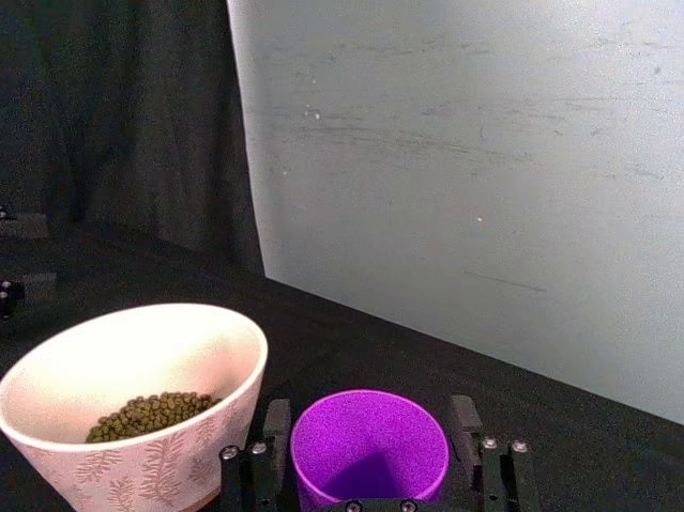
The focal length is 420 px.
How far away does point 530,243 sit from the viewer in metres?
0.62

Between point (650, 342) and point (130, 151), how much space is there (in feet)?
3.02

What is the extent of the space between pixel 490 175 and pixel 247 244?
0.48 m

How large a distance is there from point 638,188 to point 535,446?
40.3 centimetres

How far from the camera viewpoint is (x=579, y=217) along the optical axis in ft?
1.89

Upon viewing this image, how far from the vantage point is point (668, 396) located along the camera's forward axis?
57.3cm

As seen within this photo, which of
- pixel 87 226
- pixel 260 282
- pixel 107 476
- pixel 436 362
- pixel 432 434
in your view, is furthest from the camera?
pixel 87 226

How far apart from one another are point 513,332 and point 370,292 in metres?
0.27

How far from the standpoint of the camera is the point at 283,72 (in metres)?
0.81

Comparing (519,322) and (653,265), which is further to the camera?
(519,322)

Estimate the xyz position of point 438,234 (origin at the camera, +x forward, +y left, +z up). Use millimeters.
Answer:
(709, -162, 36)

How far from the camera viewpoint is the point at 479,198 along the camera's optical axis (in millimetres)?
651

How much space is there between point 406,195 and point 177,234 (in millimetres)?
495

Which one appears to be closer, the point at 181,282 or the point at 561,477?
the point at 561,477

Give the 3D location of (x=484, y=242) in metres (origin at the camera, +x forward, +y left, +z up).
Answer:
(0.666, -0.225, 0.022)

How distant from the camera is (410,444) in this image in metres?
0.16

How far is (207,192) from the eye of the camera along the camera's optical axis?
0.87 meters

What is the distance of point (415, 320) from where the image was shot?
2.579ft

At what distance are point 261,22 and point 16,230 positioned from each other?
0.66 m

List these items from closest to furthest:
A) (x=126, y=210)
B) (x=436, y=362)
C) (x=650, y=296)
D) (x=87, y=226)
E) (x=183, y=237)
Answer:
(x=436, y=362), (x=650, y=296), (x=87, y=226), (x=126, y=210), (x=183, y=237)

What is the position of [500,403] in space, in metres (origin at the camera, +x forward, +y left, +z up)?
(0.321, -0.121, -0.113)

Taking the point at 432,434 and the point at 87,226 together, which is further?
the point at 87,226

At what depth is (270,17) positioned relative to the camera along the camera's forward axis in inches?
31.44
